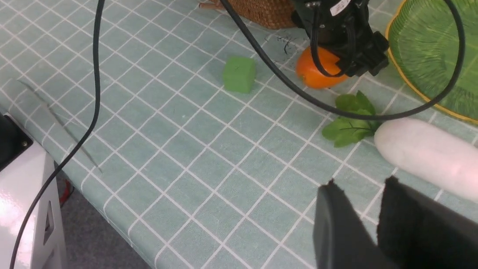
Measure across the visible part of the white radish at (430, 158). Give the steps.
Real size ≈ 5.3 cm
Opposite edges: (421, 178), (443, 131)
Size in pixels = √((443 − 421)² + (178 − 131)²) = 52 px
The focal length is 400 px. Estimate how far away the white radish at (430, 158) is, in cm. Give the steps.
Distance = focal length × real size / size in pixels = 400 × 5.3 / 52 = 40.8 cm
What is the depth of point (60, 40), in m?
0.682
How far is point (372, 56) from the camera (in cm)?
42.6
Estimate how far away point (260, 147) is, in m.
0.492
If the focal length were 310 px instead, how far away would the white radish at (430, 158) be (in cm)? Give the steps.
Distance = focal length × real size / size in pixels = 310 × 5.3 / 52 = 31.6 cm
